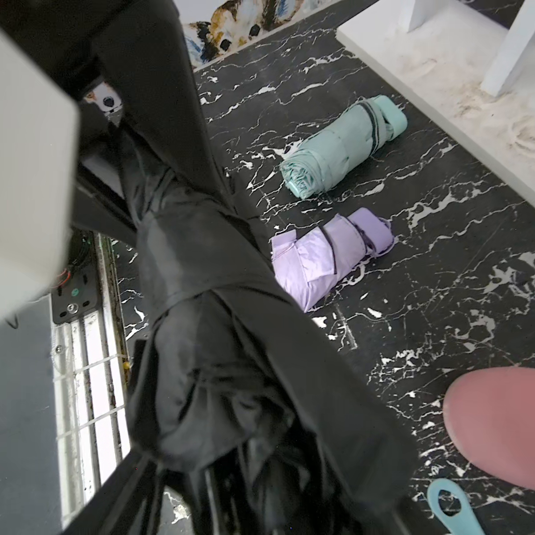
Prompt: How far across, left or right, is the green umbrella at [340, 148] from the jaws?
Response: For the fingers to line up with the green umbrella at [340, 148], the hand should shift 10.0 centimetres right.

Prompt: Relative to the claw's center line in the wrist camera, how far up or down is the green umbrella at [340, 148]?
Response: Viewed through the wrist-mounted camera, the green umbrella at [340, 148] is displaced vertically from the gripper's boresight by 5.2 centimetres up.

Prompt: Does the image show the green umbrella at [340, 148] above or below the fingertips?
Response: The green umbrella at [340, 148] appears above the fingertips in the image.

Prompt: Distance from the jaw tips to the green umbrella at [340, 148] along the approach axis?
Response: The approach depth from the fingertips to the green umbrella at [340, 148] is about 30.5 centimetres.

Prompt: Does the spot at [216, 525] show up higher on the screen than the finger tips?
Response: No.

